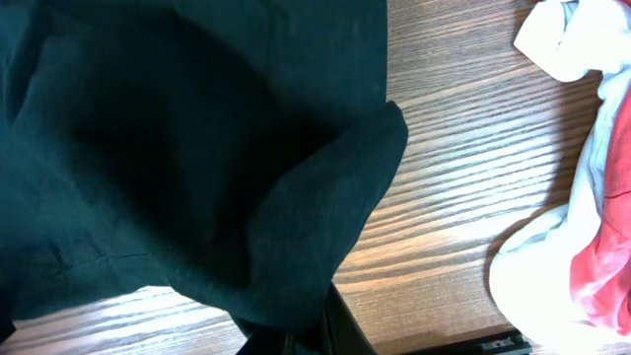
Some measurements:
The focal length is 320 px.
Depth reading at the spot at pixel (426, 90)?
215 mm.

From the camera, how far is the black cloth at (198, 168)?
229 mm.

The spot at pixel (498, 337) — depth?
284 mm.

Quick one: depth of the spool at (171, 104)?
I don't see the spool anywhere in the frame.

